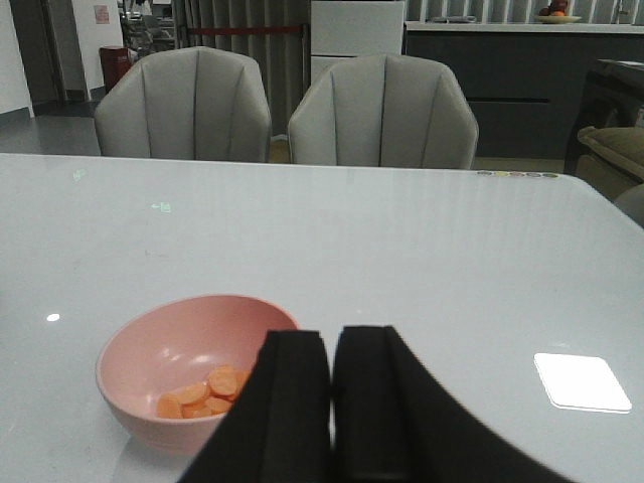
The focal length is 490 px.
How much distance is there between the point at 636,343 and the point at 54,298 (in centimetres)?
54.4

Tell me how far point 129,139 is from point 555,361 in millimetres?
1248

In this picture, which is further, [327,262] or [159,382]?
[327,262]

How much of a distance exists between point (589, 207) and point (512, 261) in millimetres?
247

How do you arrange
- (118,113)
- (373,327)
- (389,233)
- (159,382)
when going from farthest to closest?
1. (118,113)
2. (389,233)
3. (159,382)
4. (373,327)

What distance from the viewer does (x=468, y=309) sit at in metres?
0.486

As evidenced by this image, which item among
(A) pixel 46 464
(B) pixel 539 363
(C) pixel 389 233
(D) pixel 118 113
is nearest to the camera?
(A) pixel 46 464

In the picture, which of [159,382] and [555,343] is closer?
[159,382]

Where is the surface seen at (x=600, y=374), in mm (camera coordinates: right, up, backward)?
(226, -116, -401)

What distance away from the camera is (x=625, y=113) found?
170.4cm

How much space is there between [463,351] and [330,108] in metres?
0.979

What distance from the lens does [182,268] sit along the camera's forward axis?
55.5cm

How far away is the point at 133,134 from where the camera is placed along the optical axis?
1.374 metres

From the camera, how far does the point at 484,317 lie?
473 mm

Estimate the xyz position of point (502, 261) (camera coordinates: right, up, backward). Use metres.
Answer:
(0.213, -0.036, -0.578)

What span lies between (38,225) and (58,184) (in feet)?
0.561

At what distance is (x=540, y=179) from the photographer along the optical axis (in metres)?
0.853

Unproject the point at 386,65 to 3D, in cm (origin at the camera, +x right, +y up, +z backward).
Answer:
(18.1, 43.7, -132.5)

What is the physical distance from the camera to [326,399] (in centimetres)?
9.3

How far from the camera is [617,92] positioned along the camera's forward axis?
177.6 cm

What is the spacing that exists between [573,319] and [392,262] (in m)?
0.190

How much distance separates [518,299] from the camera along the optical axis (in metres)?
0.502

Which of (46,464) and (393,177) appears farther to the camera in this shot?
(393,177)
